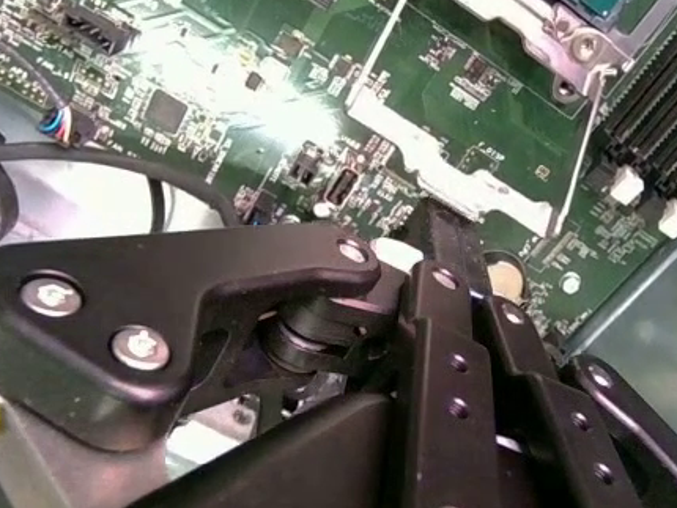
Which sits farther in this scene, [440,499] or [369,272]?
[369,272]

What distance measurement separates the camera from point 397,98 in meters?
0.194

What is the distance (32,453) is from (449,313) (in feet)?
0.236

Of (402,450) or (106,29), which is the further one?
(106,29)

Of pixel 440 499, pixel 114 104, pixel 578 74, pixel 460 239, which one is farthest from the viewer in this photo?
pixel 114 104

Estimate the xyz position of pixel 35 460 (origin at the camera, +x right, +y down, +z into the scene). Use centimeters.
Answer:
(-3.3, 2.2, 6.9)

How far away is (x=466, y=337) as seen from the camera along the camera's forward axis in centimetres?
11.1

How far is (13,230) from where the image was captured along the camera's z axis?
0.245m

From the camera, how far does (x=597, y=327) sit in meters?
0.220

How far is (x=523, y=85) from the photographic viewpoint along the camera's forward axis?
7.40 inches

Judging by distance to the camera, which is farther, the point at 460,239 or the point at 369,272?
the point at 460,239

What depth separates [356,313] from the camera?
0.385ft

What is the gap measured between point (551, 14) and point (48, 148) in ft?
0.508

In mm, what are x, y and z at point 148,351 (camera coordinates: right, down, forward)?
(-22, 12, 75)

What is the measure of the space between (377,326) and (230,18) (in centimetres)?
11.4

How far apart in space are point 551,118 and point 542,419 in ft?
0.408

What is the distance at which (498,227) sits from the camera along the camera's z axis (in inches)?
8.30

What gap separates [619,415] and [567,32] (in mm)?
115

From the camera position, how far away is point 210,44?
192mm

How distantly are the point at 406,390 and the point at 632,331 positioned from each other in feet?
0.484

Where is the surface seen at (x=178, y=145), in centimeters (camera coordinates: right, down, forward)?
(-5.1, -3.5, 20.8)

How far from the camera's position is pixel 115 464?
2.82 inches

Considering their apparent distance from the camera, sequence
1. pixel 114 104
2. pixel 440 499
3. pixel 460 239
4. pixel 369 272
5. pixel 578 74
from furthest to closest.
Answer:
pixel 114 104
pixel 578 74
pixel 460 239
pixel 369 272
pixel 440 499
